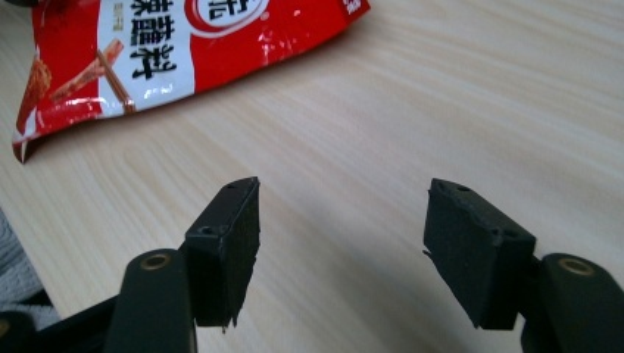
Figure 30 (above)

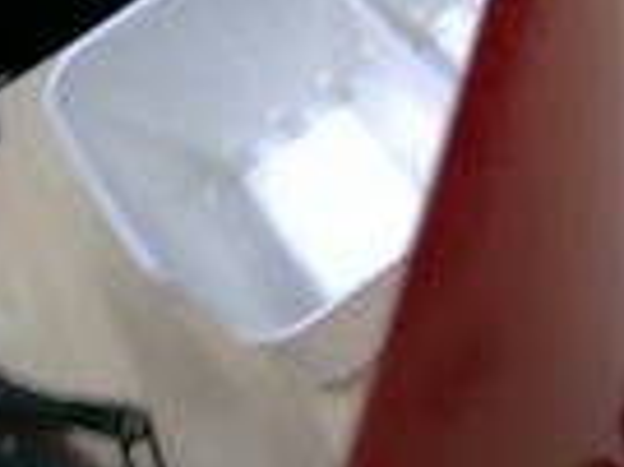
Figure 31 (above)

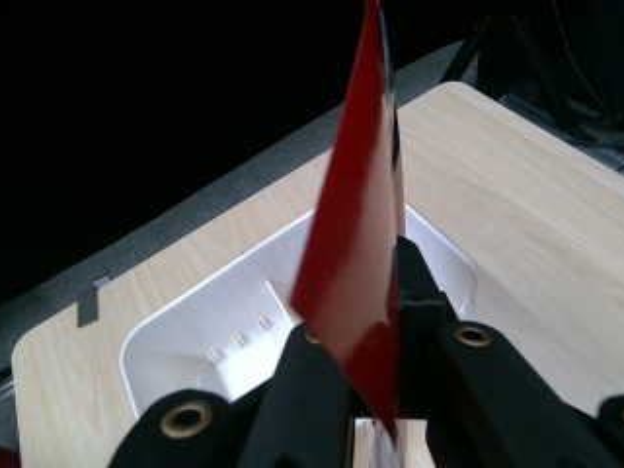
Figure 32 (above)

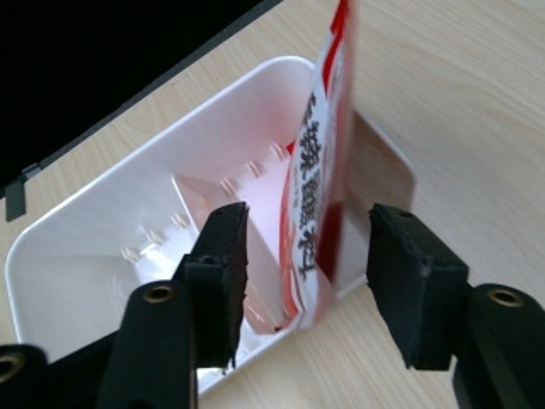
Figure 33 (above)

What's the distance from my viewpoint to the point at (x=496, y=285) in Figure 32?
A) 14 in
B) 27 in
A)
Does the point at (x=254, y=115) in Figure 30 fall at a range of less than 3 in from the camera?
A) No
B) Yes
A)
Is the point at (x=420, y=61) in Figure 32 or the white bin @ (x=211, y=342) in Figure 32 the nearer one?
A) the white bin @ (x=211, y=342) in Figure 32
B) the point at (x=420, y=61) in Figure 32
A)
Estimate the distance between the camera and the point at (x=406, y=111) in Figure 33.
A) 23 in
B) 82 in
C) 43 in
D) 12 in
D)
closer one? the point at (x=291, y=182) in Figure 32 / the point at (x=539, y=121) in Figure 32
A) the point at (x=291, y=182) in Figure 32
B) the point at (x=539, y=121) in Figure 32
A)
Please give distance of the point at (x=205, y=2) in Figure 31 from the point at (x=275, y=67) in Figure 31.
2 in.
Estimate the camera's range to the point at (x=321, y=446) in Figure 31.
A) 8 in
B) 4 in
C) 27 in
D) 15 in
D)
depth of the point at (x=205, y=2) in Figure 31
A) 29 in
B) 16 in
B)
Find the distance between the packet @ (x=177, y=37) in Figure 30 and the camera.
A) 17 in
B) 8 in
B)
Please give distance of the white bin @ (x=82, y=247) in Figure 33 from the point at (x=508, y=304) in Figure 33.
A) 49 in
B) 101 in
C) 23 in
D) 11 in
D)
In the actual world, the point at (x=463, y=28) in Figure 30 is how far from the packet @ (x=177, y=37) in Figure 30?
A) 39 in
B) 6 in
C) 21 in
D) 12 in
B)
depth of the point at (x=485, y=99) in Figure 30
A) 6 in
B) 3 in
A)
